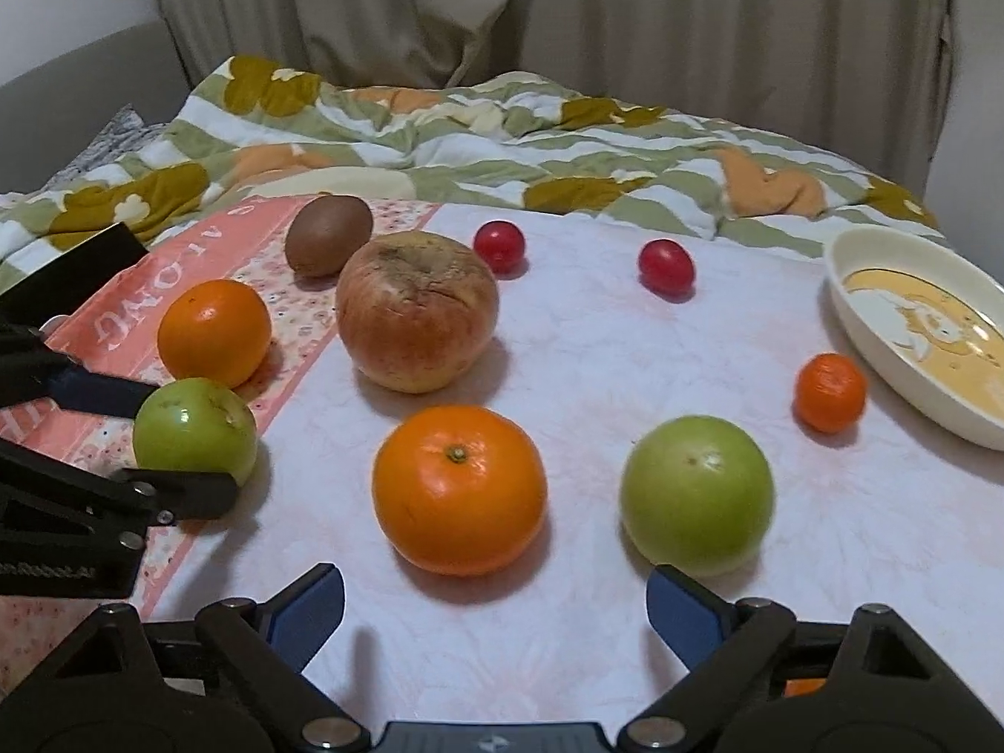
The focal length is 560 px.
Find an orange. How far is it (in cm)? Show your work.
Location: (456, 474)
Endpoints: (372, 491), (546, 491)
Size in pixels = 546 - 372 = 174 px
Actual size ≈ 5.6 cm
Depth = focal length · actual size / size in pixels = 560 · 5.6 / 174 = 18.0 cm
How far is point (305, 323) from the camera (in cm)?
29.0
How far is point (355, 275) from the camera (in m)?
0.212
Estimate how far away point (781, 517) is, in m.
0.199
